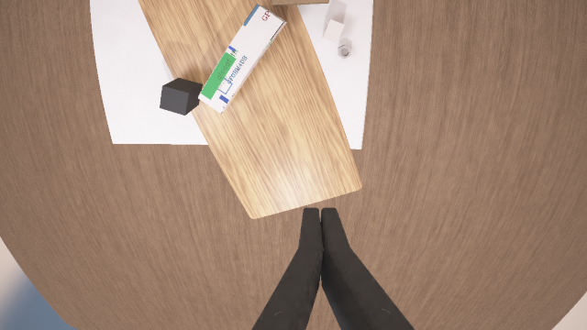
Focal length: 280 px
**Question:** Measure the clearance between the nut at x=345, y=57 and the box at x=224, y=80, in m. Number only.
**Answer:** 0.088

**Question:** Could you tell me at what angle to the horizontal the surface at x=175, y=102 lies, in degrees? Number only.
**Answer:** 0

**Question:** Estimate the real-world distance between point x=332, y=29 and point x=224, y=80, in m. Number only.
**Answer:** 0.174

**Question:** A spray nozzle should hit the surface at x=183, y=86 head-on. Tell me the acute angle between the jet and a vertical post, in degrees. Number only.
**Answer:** 89

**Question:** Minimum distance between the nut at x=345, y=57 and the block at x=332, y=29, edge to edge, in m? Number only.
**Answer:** 0.009

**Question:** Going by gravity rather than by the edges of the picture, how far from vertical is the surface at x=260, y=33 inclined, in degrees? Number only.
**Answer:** 90

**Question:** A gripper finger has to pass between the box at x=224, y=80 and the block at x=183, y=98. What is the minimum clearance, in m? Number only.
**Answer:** 0.011

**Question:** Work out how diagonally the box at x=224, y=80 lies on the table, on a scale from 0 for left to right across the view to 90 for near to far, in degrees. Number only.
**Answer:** 54

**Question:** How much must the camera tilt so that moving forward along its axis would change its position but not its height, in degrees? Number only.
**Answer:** 61

